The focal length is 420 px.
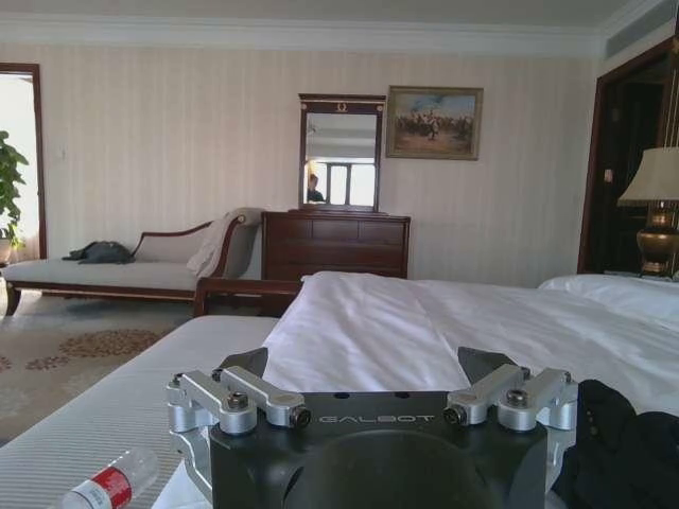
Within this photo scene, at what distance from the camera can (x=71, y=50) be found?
3666 millimetres

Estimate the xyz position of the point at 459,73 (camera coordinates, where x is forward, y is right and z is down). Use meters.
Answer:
(3.596, 1.022, -1.618)

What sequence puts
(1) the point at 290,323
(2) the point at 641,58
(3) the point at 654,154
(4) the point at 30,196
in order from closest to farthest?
(1) the point at 290,323, (3) the point at 654,154, (2) the point at 641,58, (4) the point at 30,196

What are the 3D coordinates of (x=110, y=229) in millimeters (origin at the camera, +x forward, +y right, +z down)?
(3827, -2127, -286)

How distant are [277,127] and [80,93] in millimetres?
1803

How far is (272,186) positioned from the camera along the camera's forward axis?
3746mm

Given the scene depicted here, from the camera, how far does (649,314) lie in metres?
1.238

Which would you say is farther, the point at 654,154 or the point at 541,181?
the point at 541,181

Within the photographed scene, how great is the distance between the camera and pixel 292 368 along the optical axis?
739mm

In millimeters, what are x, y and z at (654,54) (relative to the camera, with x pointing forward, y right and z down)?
(2845, 2140, -1414)

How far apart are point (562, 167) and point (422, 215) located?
1293 mm

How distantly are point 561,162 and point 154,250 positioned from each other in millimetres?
3686

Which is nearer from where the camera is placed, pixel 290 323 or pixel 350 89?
pixel 290 323

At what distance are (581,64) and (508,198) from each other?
128.4cm

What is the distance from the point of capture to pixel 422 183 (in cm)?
371.0

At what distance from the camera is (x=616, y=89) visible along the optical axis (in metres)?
3.396

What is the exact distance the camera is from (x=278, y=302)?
3319mm

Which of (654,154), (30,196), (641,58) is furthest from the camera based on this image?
(30,196)

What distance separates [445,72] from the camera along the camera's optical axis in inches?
141.71

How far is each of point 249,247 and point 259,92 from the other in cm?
137.5

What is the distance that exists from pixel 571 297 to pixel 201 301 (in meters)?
1.484

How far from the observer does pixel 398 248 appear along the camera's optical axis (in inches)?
129.96

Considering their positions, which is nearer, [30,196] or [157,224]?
[157,224]
